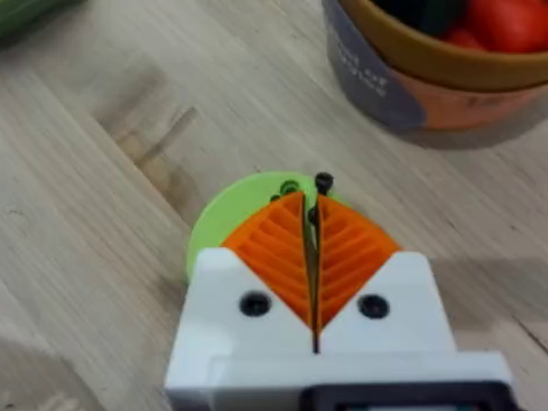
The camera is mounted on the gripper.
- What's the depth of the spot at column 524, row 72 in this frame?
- 0.135 m.
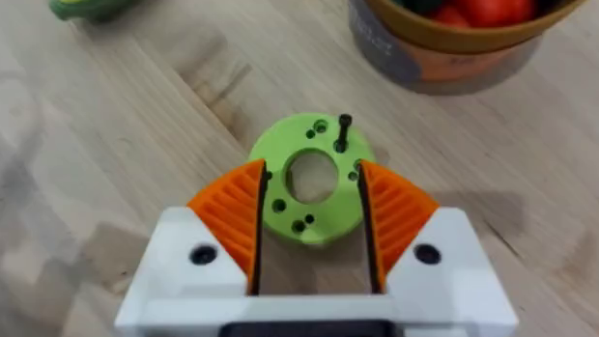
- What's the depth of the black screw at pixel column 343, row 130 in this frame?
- 0.224 m.
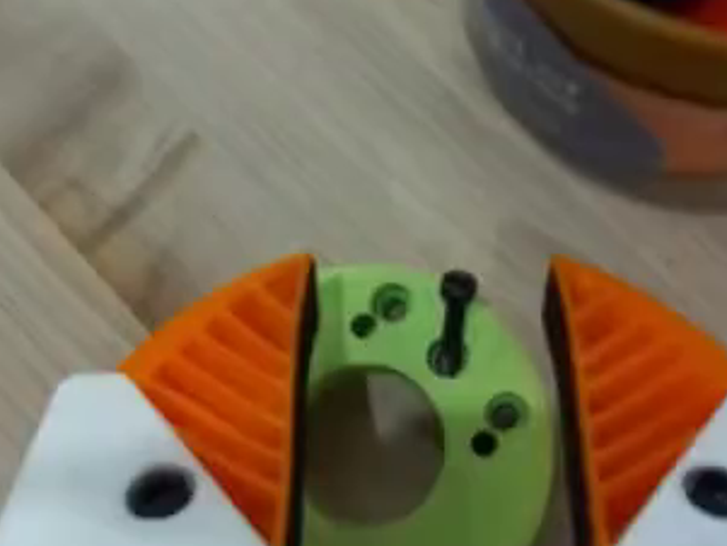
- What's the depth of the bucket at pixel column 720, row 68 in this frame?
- 0.148 m.
